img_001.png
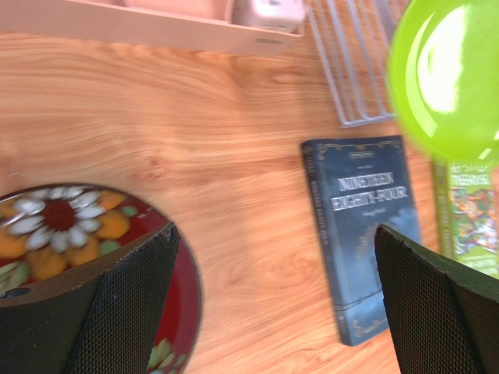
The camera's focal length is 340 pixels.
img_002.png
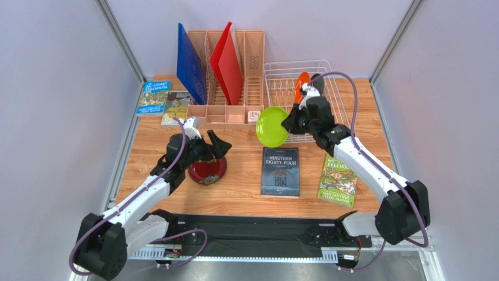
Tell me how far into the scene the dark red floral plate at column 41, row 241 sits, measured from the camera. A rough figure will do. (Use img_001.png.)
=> It's about 21 centimeters away.
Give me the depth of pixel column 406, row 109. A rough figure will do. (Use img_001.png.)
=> 24 centimeters from the camera.
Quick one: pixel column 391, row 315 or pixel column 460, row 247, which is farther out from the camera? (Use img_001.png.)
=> Pixel column 460, row 247, I'd say.
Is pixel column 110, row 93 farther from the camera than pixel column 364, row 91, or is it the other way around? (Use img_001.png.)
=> That's pixel column 364, row 91.
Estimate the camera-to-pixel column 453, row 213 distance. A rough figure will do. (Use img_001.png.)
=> Pixel column 453, row 213 sits about 45 centimeters away.
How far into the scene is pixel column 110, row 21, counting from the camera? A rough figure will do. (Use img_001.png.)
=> 25 centimeters from the camera.
